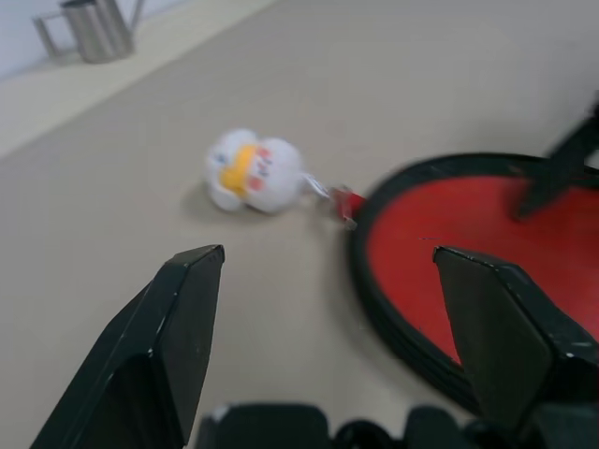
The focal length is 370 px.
[INFO] measured depth of the spot at column 471, row 282 (m): 0.084
[INFO] distance from camera to the spot at column 419, row 362 (m): 0.157
[INFO] depth offset the charm seen at column 251, row 170 relative to the spot at column 469, row 343 (m): 0.144
[INFO] depth of the spot at column 247, row 221 (m): 0.257
[INFO] the spot at column 407, row 375/the spot at column 202, row 340 farther from lens: spot at column 407, row 375
[INFO] the charm seen at column 251, row 170 distance from the spot at column 247, row 221 (m): 0.043
